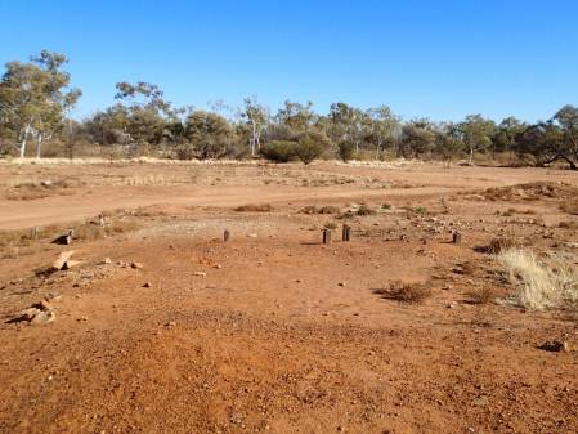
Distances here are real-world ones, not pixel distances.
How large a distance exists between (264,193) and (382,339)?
19.3 m

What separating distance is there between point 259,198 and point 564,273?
15292 mm

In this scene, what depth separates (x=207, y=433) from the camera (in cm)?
430

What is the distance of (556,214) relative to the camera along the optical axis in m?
17.4

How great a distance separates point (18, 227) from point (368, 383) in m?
13.9

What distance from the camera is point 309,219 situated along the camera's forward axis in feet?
51.3

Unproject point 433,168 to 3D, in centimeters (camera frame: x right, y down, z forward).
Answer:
(1316, -446, 4859)

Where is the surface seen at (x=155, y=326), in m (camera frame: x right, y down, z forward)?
(-1.59, 1.30, 6.42)

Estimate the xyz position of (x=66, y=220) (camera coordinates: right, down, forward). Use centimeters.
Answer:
(-681, 12, 1663)

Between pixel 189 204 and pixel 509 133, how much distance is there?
218ft

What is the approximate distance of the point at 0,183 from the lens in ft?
85.8

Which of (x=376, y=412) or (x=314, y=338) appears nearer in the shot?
(x=376, y=412)

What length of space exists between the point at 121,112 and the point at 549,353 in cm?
6861

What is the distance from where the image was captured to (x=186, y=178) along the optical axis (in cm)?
3069

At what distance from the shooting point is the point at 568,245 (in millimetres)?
11499

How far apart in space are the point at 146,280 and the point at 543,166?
181 feet

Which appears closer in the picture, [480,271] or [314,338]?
[314,338]

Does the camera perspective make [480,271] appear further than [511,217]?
No

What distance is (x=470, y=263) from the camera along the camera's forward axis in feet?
31.7

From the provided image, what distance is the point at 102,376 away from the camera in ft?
17.1

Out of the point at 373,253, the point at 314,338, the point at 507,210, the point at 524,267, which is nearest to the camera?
the point at 314,338

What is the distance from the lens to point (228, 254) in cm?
1030

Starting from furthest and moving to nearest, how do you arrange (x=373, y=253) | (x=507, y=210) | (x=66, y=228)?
(x=507, y=210), (x=66, y=228), (x=373, y=253)
